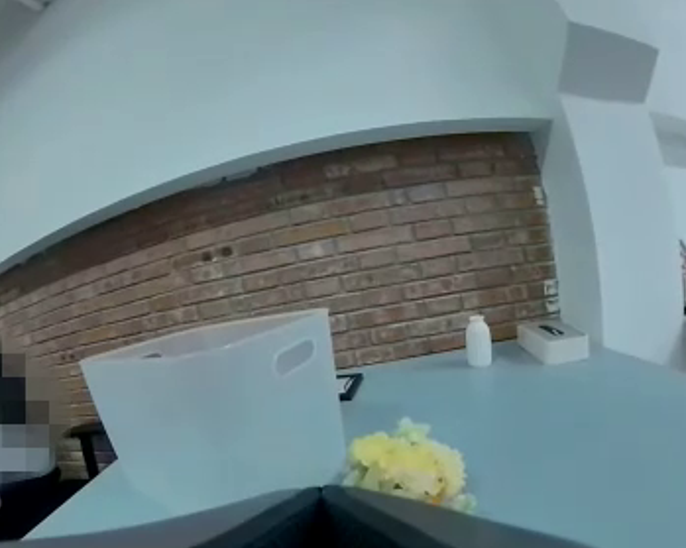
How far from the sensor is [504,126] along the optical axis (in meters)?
0.82

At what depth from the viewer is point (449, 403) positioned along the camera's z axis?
20.42 inches

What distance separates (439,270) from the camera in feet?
2.89

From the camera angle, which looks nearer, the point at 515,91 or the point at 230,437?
the point at 230,437

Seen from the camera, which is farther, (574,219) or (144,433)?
(574,219)

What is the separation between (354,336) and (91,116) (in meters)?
1.16

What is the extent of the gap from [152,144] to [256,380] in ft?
2.87

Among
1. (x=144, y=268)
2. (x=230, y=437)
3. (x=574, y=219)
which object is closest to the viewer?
(x=230, y=437)

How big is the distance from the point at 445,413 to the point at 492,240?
0.60 m

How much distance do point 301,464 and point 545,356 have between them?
612 millimetres

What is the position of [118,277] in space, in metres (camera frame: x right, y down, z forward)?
(-0.790, -0.016, 0.900)

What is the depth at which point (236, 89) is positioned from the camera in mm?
783

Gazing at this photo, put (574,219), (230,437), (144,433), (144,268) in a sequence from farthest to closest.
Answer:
1. (144,268)
2. (574,219)
3. (144,433)
4. (230,437)

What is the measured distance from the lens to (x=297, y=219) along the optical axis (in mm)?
896

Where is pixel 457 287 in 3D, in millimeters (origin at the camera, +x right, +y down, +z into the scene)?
(345, 35, 878)

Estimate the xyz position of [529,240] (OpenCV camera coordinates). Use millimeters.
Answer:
(590, -123, 879)

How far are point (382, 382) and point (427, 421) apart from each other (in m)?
0.24

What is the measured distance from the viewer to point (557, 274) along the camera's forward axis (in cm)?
86.5

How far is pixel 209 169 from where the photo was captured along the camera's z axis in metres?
0.79

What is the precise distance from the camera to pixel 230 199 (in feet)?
2.96

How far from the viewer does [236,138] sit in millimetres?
777

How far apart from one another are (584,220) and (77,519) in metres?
1.29
